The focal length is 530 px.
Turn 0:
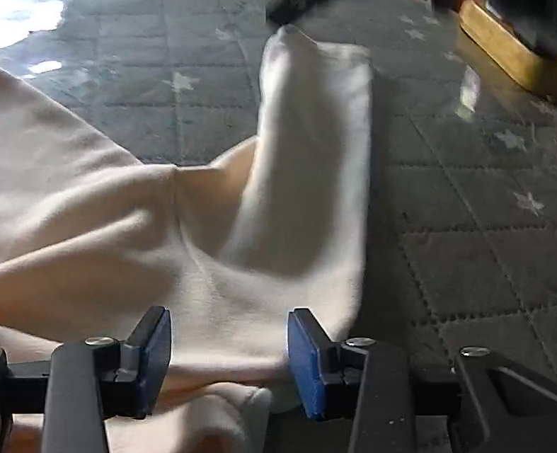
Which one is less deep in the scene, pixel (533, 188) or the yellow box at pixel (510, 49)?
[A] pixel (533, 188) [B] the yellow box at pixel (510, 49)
A
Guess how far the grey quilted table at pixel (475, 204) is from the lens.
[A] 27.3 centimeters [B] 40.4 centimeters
A
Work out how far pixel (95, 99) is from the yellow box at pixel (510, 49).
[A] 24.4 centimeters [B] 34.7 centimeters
B
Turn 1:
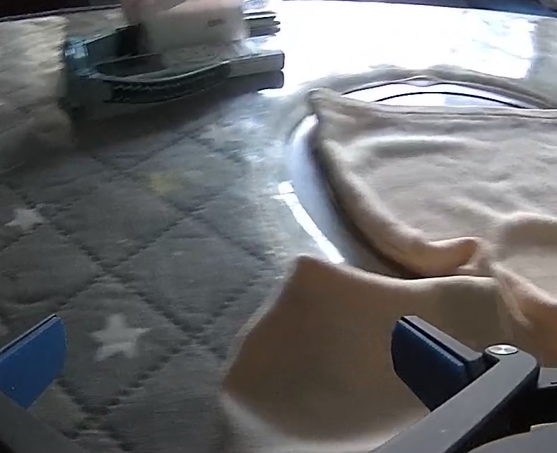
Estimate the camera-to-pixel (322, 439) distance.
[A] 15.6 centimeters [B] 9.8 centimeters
A
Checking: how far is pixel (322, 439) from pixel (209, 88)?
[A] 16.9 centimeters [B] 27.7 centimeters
B
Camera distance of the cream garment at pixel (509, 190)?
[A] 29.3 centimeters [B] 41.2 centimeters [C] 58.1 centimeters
A
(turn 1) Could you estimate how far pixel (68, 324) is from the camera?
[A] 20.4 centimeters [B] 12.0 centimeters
A
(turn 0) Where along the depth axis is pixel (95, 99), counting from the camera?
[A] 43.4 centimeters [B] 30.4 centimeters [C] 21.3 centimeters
B
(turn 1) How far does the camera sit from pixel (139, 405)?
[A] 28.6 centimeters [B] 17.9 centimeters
B
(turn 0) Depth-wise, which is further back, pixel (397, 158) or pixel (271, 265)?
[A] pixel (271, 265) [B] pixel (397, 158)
B
